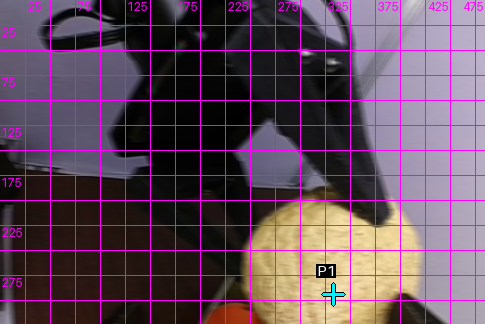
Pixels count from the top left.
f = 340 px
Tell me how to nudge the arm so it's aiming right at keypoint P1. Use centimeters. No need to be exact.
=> right 2 and up 1
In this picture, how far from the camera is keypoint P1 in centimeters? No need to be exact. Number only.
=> 9
